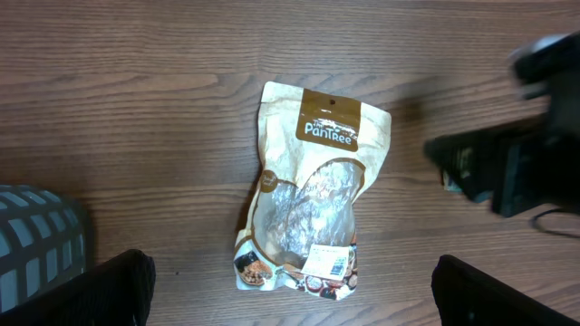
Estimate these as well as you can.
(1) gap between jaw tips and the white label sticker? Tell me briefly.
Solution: The gap from the gripper tips to the white label sticker is around 23.1 centimetres.
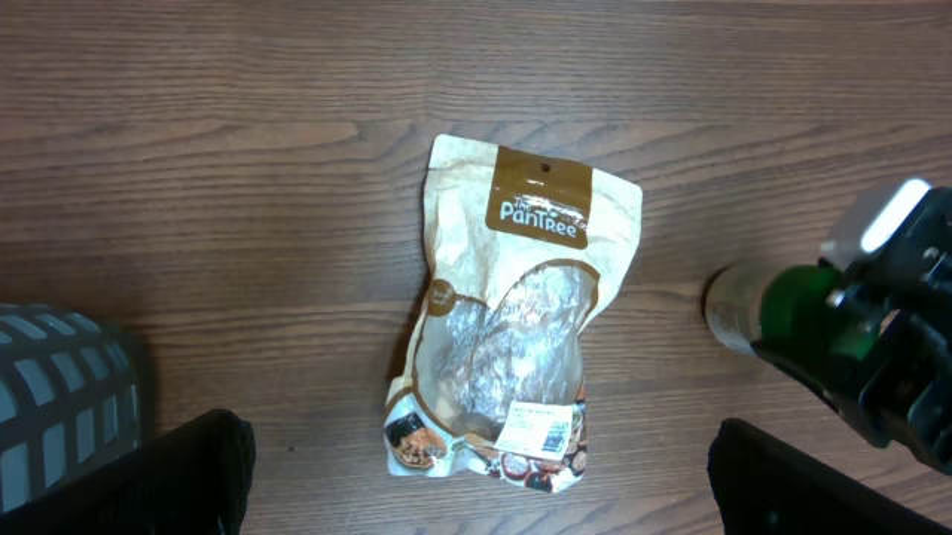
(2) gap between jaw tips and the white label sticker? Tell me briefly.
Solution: The gap from the gripper tips to the white label sticker is around 23.4 centimetres.
